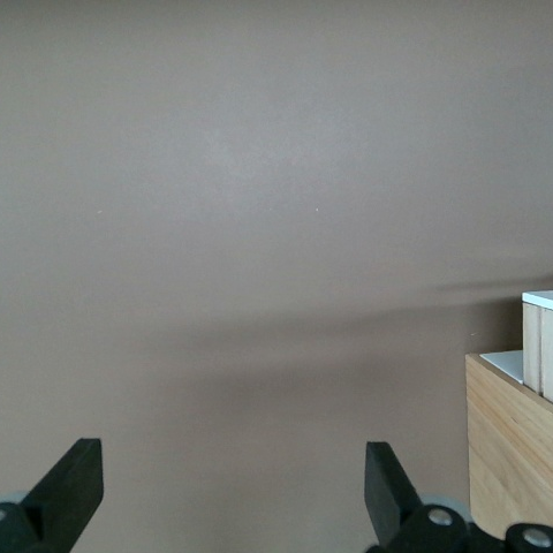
EE-frame vertical error the box located at (548,466) (inches; use signs: + is down) = 5.1
tool tip to the box located at (548,466) along axis (inches) = 9.3
lateral gap to the box located at (548,466) (inches; positive means right) = 10.8
